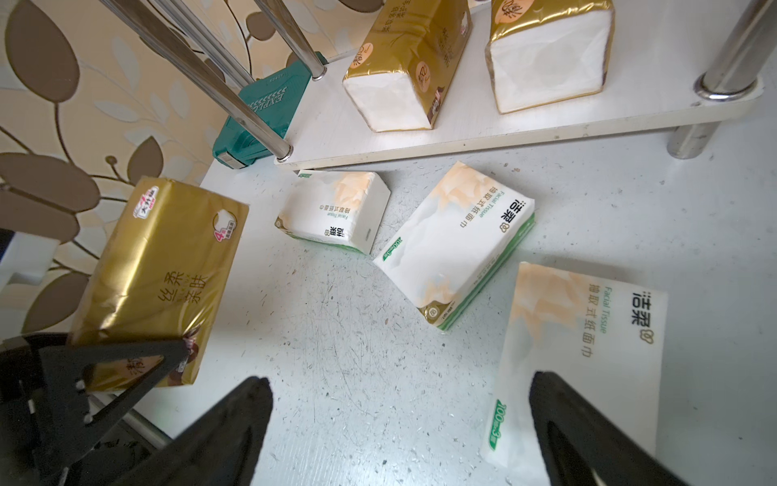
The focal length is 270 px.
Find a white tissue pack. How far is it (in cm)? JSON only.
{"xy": [586, 326], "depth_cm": 18.3}
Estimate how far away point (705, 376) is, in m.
0.19
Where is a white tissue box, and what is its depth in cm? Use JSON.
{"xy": [333, 209], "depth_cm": 33.2}
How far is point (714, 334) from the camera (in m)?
0.20
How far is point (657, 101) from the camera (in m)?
0.21
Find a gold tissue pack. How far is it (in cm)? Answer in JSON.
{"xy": [155, 289], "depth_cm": 21.2}
